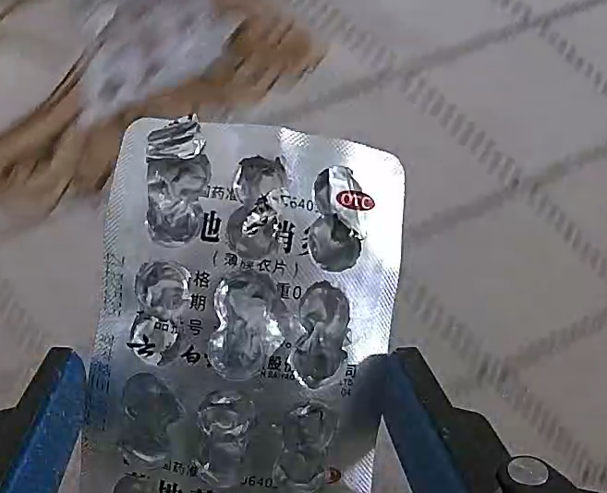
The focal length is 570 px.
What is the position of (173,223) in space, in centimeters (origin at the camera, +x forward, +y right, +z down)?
(12.0, -2.8, -0.5)

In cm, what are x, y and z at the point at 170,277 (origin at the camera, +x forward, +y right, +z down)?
(11.7, -2.8, 0.7)

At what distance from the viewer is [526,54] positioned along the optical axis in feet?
0.684

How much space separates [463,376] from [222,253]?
120mm

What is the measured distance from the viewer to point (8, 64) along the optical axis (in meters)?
0.224

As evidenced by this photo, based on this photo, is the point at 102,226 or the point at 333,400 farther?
the point at 102,226

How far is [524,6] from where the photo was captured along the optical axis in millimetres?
210

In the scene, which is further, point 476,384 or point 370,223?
point 476,384

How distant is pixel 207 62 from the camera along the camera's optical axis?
8.53 inches

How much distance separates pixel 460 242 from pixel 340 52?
3.39 inches

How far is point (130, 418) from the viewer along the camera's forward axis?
10.8 cm

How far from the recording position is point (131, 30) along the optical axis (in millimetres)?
221

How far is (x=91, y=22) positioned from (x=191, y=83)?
0.192 ft

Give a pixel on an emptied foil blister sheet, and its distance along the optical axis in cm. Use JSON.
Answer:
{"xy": [247, 370], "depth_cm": 11.2}

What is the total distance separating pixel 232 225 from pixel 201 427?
4.3cm

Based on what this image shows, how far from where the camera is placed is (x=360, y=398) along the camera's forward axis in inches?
4.42

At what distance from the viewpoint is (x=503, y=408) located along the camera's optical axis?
0.647 feet
